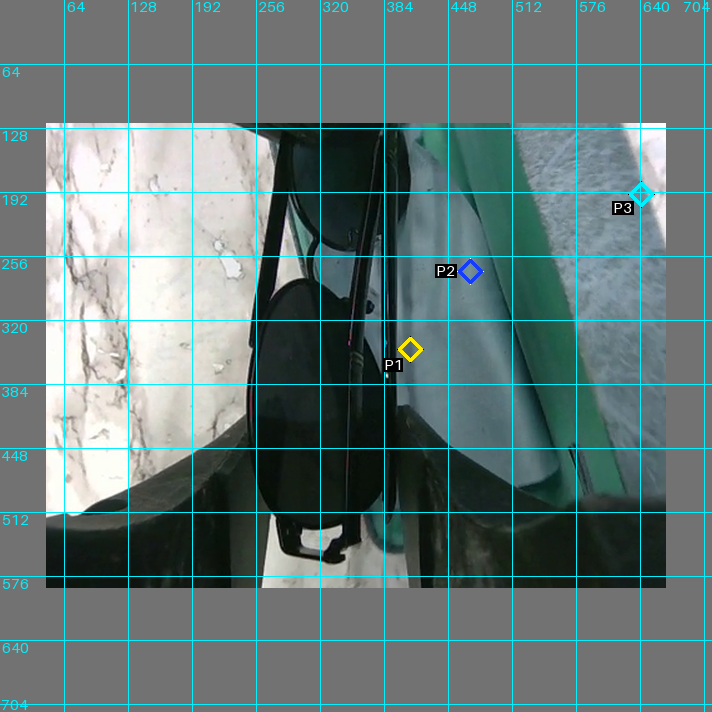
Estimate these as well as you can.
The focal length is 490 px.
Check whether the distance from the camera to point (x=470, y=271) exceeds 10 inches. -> no
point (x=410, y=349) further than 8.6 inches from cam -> no
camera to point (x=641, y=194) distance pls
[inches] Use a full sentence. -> The camera is separated from point (x=641, y=194) by 3.0 inches.
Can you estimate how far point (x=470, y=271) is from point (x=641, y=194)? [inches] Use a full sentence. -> A string stretched from point (x=641, y=194) to point (x=470, y=271) would measure 3.1 inches.
